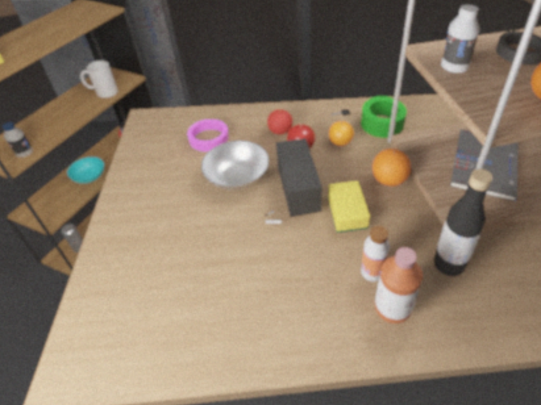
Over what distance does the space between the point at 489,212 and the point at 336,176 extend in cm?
33.2

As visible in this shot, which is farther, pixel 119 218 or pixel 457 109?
pixel 119 218

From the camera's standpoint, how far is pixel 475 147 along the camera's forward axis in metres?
0.963

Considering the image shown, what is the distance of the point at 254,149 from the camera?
1001mm

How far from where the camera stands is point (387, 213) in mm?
887

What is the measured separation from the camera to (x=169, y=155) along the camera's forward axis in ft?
3.473

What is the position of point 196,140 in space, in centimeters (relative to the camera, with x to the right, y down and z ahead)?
(-17.4, -15.1, 105.4)

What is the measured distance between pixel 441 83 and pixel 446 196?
25.3 cm

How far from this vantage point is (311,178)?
86.5 cm

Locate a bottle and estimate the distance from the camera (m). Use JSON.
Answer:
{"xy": [462, 226], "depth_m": 0.677}

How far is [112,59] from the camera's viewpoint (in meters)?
2.036

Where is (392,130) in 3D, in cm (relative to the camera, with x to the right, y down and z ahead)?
(29.5, -17.3, 100.9)

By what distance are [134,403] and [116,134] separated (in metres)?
1.553

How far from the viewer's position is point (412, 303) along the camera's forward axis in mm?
690

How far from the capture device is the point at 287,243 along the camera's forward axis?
85.7 centimetres

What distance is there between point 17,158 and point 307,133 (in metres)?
1.041
